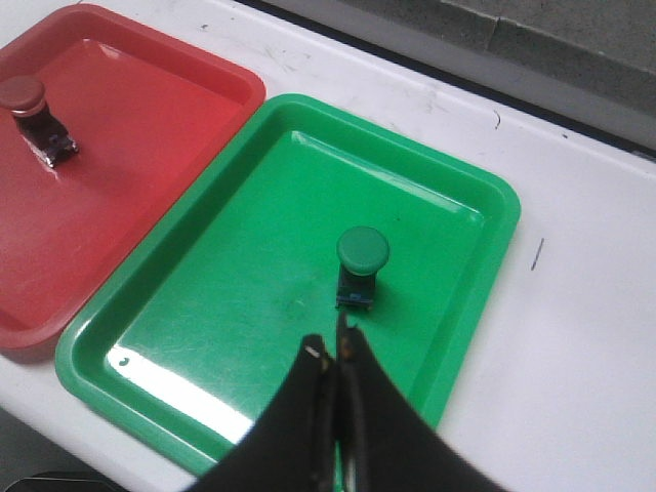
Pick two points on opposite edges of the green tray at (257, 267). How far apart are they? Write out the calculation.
Physical size ≈ 25.9 cm
Edges: (144, 241), (458, 372)
Size in the image = √((458 - 144)² + (372 - 241)²) = 340 px
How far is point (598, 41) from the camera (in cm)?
46.4
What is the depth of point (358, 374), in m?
0.091
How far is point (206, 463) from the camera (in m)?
0.322
